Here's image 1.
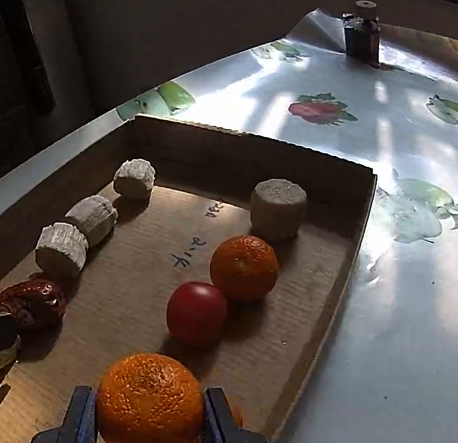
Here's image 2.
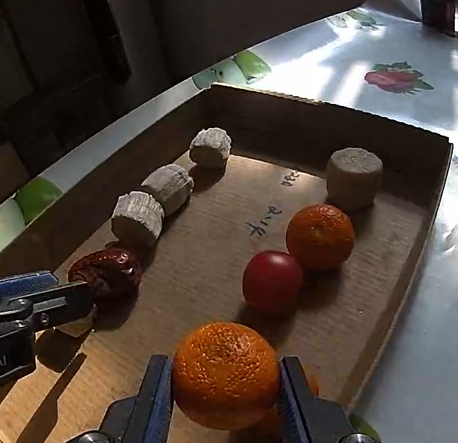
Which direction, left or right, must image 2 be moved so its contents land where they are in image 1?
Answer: Left
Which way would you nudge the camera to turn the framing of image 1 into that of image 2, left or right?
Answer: Left
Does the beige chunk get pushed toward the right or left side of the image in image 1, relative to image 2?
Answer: Left
